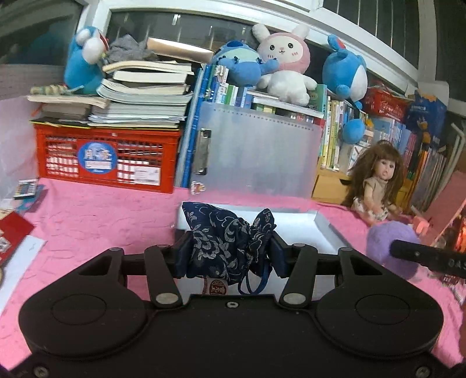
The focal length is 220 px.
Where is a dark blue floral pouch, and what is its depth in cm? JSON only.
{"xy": [227, 241], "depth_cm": 13.1}
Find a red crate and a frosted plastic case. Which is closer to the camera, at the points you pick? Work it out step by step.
Red crate: at (107, 156), depth: about 43.2 cm
Frosted plastic case: at (256, 150), depth: about 50.8 cm
Comparison: 43.2 < 50.8
Closer: red crate
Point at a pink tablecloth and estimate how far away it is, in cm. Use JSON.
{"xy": [95, 221], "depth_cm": 32.4}
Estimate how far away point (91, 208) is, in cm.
35.3
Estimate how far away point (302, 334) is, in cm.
4.4
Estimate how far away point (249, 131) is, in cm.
48.7
